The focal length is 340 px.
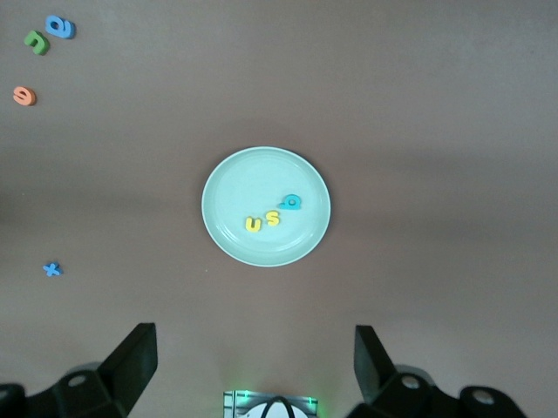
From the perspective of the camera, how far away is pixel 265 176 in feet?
1.710

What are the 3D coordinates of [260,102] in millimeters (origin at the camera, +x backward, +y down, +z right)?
(-487, -156, -30)

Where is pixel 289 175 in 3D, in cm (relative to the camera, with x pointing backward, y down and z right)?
(-51.8, -5.4, 1.3)

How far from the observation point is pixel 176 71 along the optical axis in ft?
1.564

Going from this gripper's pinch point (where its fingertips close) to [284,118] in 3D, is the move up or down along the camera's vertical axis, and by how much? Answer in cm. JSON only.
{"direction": "up", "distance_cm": 19.4}

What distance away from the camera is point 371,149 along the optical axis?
1.656ft

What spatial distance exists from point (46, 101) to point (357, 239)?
0.524 metres

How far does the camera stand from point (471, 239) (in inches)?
21.66

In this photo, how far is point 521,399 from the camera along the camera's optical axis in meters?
0.668

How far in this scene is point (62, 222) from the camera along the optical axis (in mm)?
571

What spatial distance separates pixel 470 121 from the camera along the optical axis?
1.589 ft

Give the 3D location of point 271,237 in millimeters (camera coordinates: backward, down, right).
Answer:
(-559, 45, -16)

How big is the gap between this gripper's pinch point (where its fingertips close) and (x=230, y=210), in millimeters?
390

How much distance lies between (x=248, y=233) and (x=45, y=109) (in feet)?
1.184

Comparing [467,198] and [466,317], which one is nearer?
[467,198]

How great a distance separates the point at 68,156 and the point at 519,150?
0.690m

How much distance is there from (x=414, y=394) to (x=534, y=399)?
2.627ft

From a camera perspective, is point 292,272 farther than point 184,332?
No

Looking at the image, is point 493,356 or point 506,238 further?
point 493,356

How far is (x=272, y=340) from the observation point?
64.2 centimetres

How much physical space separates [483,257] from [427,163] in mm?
197

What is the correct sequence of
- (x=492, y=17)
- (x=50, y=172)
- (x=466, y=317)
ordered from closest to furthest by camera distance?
1. (x=492, y=17)
2. (x=50, y=172)
3. (x=466, y=317)

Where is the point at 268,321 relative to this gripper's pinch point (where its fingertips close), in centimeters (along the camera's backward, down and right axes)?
(-46.3, 14.8, -1.4)

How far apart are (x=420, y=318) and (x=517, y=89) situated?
400mm

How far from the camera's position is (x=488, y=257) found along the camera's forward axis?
56.0 cm

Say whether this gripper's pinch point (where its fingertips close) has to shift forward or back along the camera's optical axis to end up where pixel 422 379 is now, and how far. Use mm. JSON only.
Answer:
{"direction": "back", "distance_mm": 58}

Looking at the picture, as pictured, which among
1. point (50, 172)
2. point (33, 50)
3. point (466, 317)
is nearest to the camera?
point (33, 50)
